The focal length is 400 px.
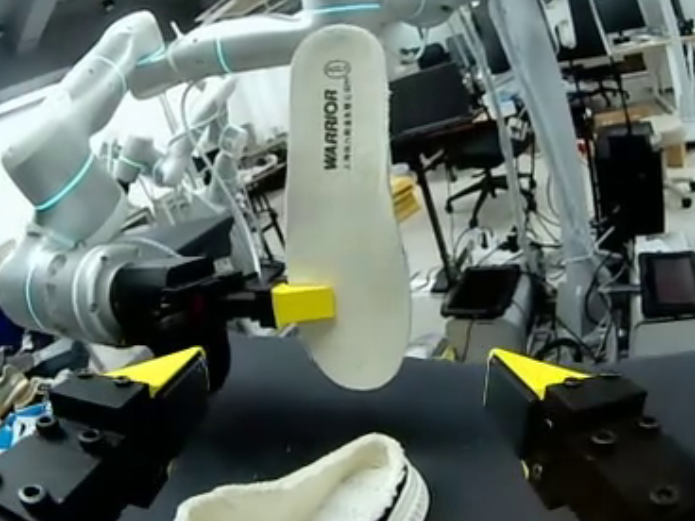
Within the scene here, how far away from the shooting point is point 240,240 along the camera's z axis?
203.3 cm

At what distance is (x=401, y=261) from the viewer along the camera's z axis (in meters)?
0.249

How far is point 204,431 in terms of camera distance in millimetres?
400

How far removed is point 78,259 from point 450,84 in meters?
1.433

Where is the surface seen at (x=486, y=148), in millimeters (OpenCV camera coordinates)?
(821, -649, 2187)

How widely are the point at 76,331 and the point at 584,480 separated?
1.285 feet

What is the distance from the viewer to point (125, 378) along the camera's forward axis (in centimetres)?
8.0

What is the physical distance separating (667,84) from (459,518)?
15.098ft

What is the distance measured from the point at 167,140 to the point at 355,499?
1439 millimetres

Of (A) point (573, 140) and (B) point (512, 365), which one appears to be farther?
(A) point (573, 140)

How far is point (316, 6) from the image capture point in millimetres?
499

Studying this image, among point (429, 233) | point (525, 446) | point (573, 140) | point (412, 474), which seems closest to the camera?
point (525, 446)

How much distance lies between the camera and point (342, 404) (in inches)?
14.97

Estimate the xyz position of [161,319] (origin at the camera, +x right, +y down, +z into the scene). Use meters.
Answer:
(-0.127, 0.043, 0.252)

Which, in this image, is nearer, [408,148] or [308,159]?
[308,159]

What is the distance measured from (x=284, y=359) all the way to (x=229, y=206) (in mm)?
1625

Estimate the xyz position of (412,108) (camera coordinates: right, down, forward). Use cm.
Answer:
(26.1, -60.2, 149.5)

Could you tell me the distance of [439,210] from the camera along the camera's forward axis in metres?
2.847

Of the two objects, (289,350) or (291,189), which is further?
(289,350)

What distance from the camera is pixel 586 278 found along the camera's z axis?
101.6 cm

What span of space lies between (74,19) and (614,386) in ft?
17.399

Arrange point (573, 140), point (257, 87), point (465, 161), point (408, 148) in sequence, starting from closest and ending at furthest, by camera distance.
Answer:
point (573, 140), point (408, 148), point (465, 161), point (257, 87)

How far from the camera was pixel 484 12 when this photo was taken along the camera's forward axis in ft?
4.453
